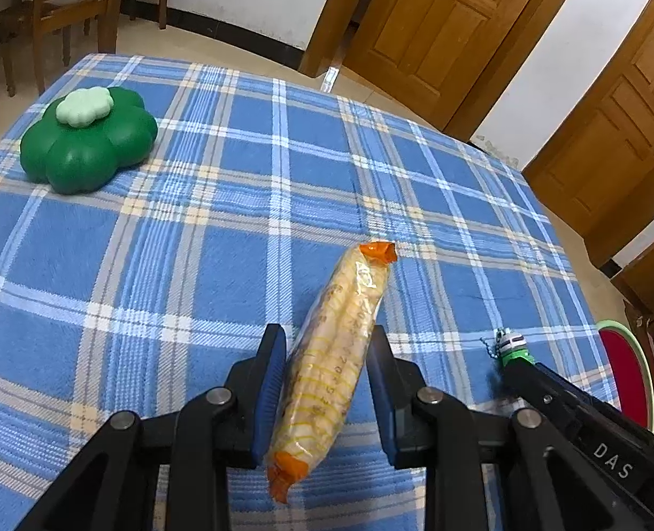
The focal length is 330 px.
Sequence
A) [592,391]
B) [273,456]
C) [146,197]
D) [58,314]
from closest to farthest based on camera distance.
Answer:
[273,456], [58,314], [146,197], [592,391]

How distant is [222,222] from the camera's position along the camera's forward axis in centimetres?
17.6

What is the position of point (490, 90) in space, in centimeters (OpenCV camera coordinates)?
(81.2, -85.9, 131.4)

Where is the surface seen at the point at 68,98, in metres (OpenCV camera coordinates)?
(-0.159, -0.099, 0.134)

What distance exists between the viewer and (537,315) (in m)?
0.231

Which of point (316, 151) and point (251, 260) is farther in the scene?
point (316, 151)

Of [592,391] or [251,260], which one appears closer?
[251,260]

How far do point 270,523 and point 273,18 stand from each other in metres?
1.934

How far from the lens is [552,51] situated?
3.350ft

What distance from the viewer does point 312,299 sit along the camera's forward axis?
17.0 centimetres

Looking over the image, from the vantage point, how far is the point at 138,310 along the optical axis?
13.2 cm

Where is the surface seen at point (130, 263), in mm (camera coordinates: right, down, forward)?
(-97, 0, 143)

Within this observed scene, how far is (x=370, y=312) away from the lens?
0.114 m

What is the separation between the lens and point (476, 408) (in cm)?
16.4

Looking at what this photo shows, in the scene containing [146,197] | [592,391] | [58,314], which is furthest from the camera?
[592,391]

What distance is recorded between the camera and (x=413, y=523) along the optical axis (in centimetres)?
11.7

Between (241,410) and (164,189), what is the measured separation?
0.148 meters

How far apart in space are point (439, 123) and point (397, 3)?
780 mm

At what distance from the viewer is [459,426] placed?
65mm

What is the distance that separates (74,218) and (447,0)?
1.962m

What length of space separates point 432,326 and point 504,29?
1.798 metres

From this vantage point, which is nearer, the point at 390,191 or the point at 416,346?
the point at 416,346

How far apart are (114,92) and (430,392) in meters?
0.243
